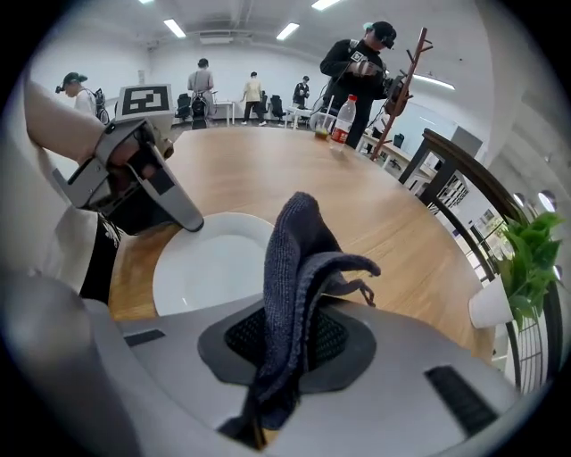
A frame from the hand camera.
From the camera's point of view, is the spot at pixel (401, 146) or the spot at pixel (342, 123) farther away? the spot at pixel (401, 146)
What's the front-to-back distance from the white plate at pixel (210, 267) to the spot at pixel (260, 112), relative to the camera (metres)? approximately 3.616 m
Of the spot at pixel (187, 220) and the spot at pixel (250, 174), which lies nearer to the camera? the spot at pixel (187, 220)
